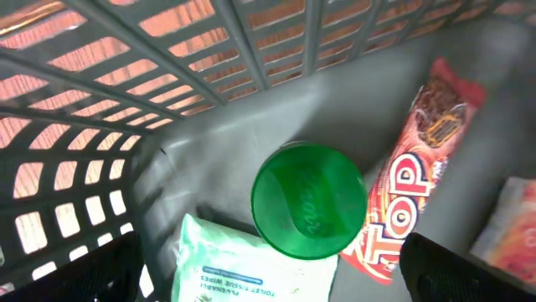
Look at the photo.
Prompt: Would shoving the pink packet at column 512, row 226 rightward bring it closer to the middle of the picture?
Response: no

Prompt: If the arm must stay on the far side of the pink packet at column 512, row 226 from the pale green wipes pack at column 243, row 273, which side of the pink packet at column 512, row 226 should it be on, right or left?
Response: right

Prompt: From the camera's view, which side of the red TOP snack pack at column 410, row 184 should I push, left or right, to slide it away from the green-lidded bottle at column 309, row 200?
Response: left

Prompt: If the robot pushed the red TOP snack pack at column 410, row 184 sideways toward the pale green wipes pack at column 243, row 273, would it push to the right or left, as seen by the camera?
Response: left

